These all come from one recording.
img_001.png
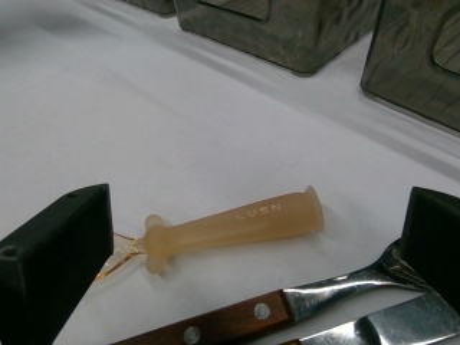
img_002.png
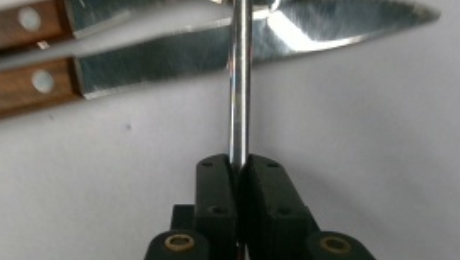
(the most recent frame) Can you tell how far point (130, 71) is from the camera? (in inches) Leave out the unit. 4.4
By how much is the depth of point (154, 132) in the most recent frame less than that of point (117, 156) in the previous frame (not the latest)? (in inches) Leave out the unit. 3.0
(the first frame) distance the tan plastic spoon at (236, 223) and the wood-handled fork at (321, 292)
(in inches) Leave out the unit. 1.7
